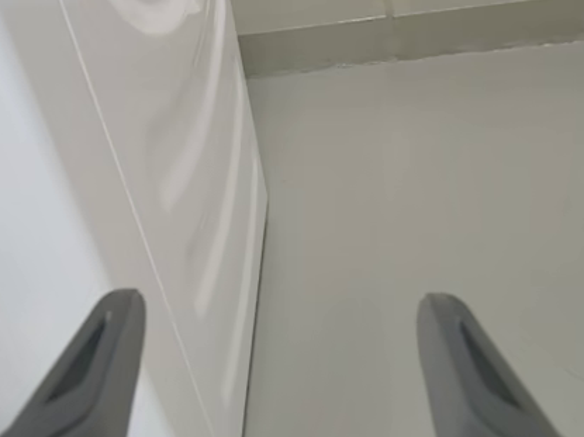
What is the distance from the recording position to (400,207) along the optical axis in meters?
0.750

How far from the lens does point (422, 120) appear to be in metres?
0.874

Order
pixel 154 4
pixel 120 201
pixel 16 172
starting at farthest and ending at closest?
pixel 154 4 > pixel 120 201 > pixel 16 172

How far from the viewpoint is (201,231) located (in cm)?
47.2

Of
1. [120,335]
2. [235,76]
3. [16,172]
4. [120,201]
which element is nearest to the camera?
[120,335]

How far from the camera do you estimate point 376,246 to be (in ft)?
2.330

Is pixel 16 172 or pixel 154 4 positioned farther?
pixel 154 4

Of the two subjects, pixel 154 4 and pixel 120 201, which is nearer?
pixel 120 201

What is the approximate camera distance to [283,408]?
0.575 m

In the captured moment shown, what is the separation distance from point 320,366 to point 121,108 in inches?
13.50

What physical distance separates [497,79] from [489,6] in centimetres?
10.9

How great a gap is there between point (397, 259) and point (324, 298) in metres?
0.086

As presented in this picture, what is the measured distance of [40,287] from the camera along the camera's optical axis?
30.5 cm

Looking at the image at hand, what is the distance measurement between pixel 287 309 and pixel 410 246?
0.142 meters

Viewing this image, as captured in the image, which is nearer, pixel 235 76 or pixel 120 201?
pixel 120 201

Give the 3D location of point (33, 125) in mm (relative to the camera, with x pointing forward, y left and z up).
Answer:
(252, 96, 34)

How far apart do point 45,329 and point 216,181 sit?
21.9 cm

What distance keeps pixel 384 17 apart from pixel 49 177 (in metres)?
0.776

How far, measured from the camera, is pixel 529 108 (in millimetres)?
859

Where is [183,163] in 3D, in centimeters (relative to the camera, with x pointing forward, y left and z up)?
(43.2, 6.9, 3.4)

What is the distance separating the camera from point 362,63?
1.000 metres

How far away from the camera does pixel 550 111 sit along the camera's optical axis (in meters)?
0.848

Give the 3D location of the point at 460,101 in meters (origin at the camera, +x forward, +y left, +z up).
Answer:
(0.892, -0.212, 0.149)
